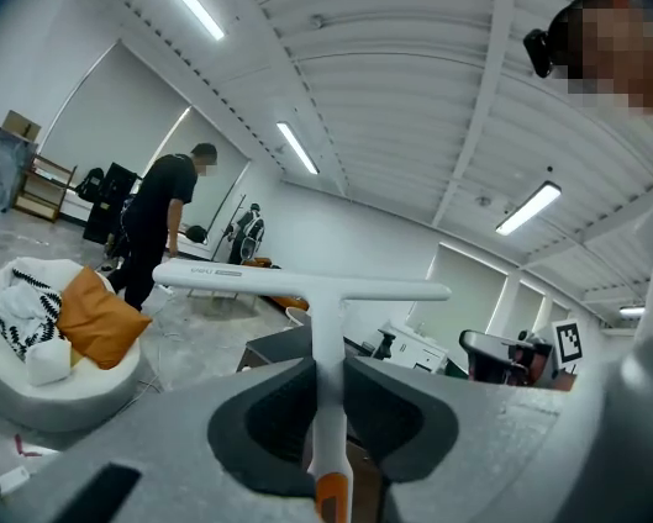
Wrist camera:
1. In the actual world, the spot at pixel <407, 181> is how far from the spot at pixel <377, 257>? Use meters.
I get 1.494 m.
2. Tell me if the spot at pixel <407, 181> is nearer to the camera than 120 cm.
No
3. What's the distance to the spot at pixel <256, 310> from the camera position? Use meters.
About 2.792 m from the camera.
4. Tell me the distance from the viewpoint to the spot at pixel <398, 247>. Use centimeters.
It's 346.7 cm away.
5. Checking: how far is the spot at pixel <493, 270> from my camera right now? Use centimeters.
About 284.7 cm.
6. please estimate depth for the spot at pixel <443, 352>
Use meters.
About 2.390 m from the camera.
